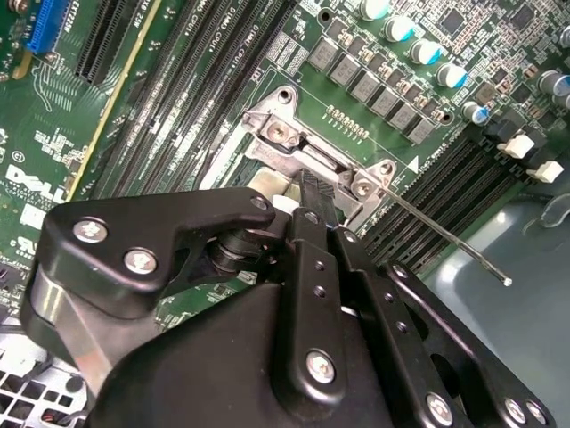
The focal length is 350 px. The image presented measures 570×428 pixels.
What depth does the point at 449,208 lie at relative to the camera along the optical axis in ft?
0.555

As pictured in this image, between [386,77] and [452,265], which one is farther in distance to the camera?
[452,265]

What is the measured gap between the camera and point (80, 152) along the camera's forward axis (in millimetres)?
153

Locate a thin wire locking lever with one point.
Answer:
(453, 240)

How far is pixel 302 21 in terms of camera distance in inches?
5.13

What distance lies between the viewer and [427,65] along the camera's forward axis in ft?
0.454

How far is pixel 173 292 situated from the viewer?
9.8 centimetres

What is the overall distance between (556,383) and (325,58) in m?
0.142

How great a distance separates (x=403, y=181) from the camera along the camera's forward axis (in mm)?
164

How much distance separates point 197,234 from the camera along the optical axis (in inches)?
3.71

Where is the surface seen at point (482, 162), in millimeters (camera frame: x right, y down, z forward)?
(89, -22, 157)

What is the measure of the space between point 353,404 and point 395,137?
0.379ft

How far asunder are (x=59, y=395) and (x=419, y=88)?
292 mm

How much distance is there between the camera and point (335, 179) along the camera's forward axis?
0.156 meters

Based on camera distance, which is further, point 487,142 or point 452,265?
point 452,265

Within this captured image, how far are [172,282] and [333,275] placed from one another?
0.044m

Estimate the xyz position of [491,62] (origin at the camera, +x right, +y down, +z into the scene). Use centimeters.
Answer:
(8.3, -5.9, 13.9)

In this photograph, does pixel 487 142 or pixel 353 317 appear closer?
pixel 353 317
